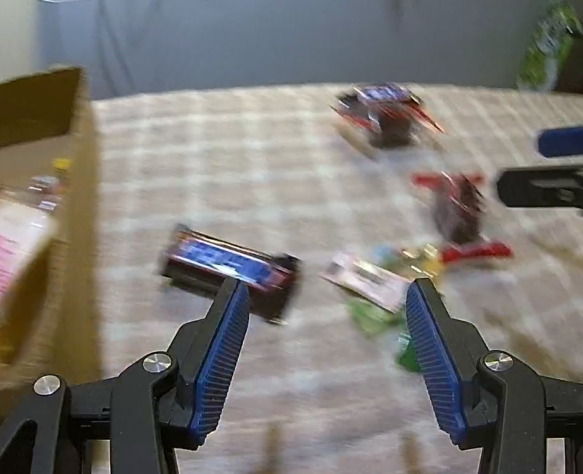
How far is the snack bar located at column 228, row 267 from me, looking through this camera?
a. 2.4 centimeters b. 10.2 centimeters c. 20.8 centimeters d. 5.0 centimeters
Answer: c. 20.8 centimeters
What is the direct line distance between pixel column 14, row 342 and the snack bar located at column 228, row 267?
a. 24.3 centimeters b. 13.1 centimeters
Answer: b. 13.1 centimeters
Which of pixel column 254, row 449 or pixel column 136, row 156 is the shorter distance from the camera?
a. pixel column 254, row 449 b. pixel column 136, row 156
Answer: a. pixel column 254, row 449
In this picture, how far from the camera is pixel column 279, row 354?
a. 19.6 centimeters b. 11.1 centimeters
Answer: a. 19.6 centimeters
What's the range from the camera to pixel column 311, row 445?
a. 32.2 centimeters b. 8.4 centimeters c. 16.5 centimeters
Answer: c. 16.5 centimeters
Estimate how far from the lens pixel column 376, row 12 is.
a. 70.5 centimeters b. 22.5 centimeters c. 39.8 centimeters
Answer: a. 70.5 centimeters
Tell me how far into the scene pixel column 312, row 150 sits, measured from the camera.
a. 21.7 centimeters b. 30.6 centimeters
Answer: b. 30.6 centimeters
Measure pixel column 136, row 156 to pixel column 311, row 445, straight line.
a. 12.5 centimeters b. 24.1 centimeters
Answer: b. 24.1 centimeters
